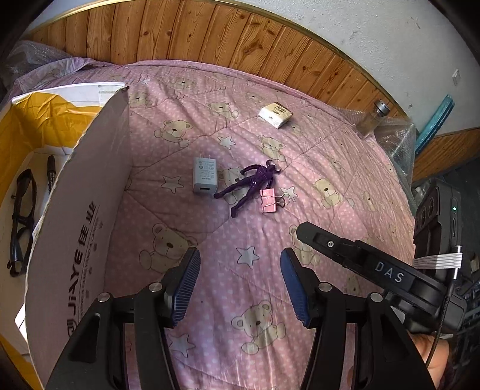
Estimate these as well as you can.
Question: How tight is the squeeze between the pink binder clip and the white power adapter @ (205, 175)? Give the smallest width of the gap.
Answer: 62 mm.

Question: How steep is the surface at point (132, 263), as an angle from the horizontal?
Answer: 0°.

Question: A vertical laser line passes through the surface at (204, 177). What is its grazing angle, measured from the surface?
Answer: 89°.

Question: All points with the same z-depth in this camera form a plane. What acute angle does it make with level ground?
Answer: 37°.

